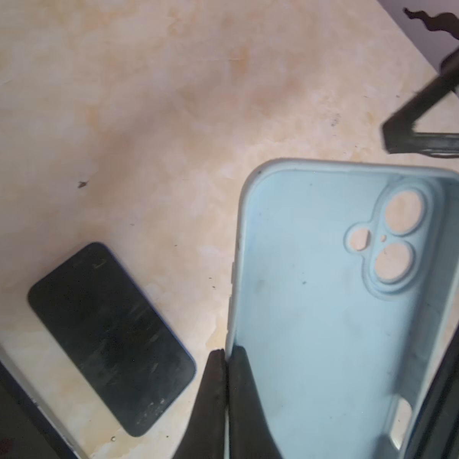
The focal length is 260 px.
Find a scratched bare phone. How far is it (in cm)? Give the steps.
Pixel: (91, 306)
Opposite edges: (60, 265), (167, 406)
Span in the image = sqrt((167 - 60)**2 + (406 - 265)**2) = 177 px
Physical span ~ 14.5 cm
Depth = focal length * physical span / span in the image = 260 * 14.5 / 177 = 21.3 cm
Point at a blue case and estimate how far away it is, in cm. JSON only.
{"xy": [336, 332], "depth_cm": 11.3}
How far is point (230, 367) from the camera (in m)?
0.081
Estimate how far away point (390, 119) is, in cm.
13.6
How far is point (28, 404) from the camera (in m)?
0.191
